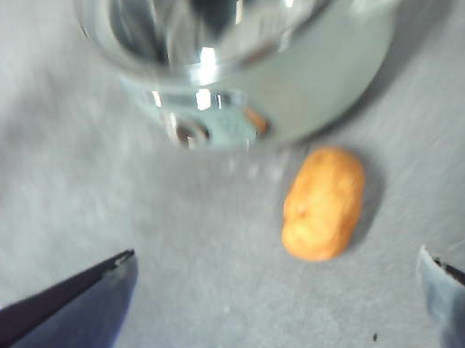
From this photo, how wide is the orange-brown potato (inches)? A rough figure will do.
2 in
Roughly how long would you say the orange-brown potato is?
A. 8 in
B. 4 in
B
